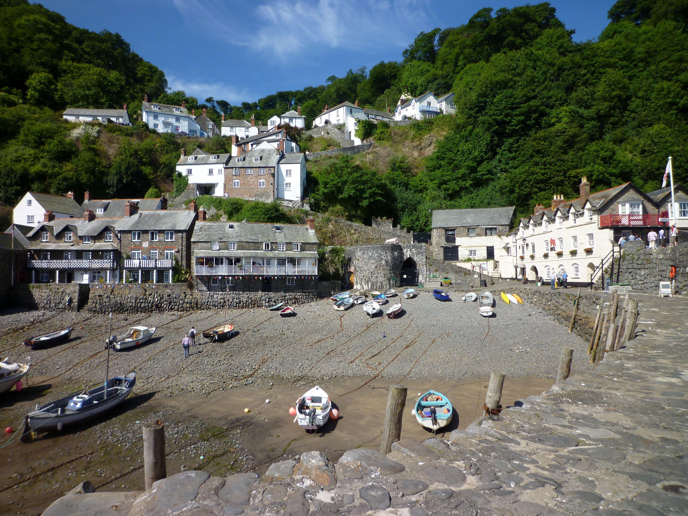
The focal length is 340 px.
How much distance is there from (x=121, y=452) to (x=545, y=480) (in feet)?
45.0

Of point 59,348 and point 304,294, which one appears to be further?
point 304,294

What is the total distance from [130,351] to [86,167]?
3361 centimetres

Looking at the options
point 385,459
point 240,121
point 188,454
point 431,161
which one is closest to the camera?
point 385,459

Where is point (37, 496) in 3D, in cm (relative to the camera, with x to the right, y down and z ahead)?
(-894, 697, 1004)

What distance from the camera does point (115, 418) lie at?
14625 millimetres

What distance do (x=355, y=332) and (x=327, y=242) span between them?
632 inches

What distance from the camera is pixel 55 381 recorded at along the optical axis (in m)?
18.8

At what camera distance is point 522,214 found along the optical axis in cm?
3866

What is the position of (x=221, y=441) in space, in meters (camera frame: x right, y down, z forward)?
(-4.39, 6.59, 12.35)

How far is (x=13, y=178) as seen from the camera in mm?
39219

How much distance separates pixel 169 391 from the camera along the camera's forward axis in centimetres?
1691

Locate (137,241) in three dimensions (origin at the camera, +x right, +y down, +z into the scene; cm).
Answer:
(-1893, -152, 3152)

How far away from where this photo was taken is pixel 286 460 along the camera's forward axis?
15.0 feet

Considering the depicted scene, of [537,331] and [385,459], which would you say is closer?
[385,459]

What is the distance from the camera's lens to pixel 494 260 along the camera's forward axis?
36625 millimetres

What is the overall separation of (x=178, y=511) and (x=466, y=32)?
87.7 m

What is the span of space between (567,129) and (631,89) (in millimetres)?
12295

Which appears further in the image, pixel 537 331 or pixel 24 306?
pixel 24 306

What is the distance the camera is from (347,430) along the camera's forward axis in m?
12.8

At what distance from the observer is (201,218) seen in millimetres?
33562

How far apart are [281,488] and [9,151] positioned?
57438 millimetres

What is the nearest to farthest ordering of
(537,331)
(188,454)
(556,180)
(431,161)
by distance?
(188,454) < (537,331) < (556,180) < (431,161)
